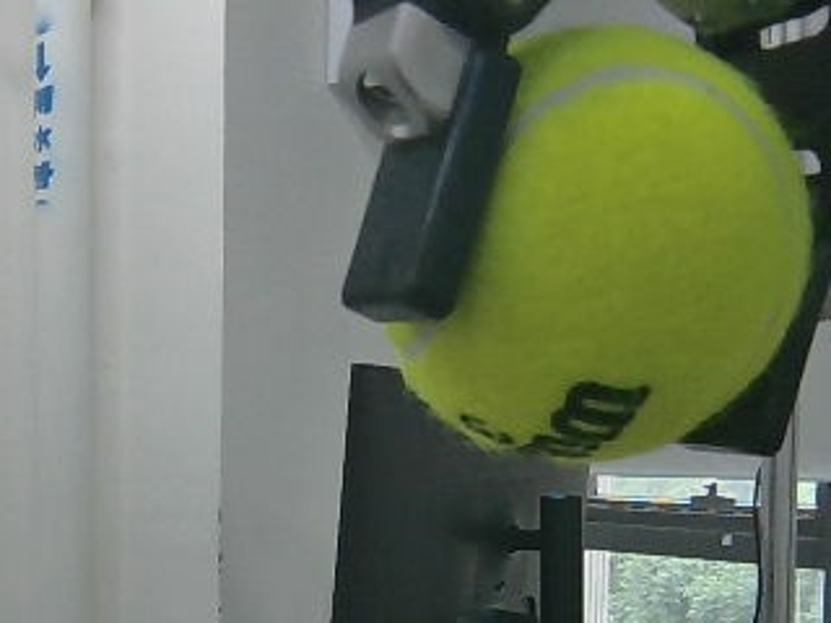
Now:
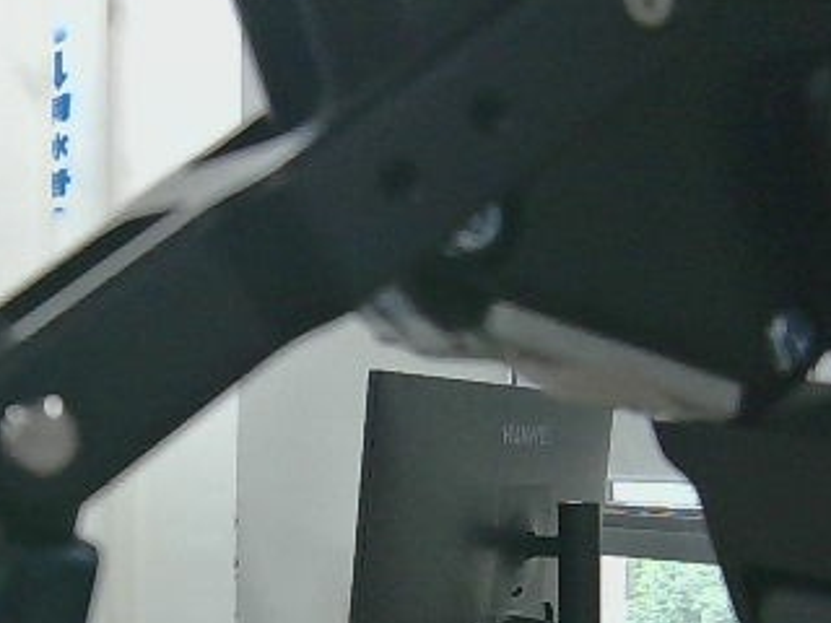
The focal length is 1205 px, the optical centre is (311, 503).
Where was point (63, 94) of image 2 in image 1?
[46, 87]
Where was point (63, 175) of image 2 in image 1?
[46, 167]
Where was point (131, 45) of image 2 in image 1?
[113, 37]
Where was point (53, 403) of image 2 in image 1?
moved
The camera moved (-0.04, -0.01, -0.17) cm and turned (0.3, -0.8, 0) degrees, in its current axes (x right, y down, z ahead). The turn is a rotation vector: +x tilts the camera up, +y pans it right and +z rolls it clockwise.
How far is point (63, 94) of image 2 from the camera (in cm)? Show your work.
Match in image 1: (46, 87)
Lens distortion: small
With the camera's turn undone = (46, 87) rotated by (-0.3, 0.8, 0) degrees = (64, 95)
Disparity in x = 64 - 63 = 1 px, too small to triangulate
Depth by eye ≈ 246.0 cm
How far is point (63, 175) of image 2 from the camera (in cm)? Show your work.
Match in image 1: (46, 167)
Lens distortion: small
With the camera's turn undone = (46, 167) rotated by (-0.3, 0.8, 0) degrees = (64, 175)
Disparity in x = 64 - 63 = 1 px, too small to triangulate
Depth by eye ≈ 247.9 cm
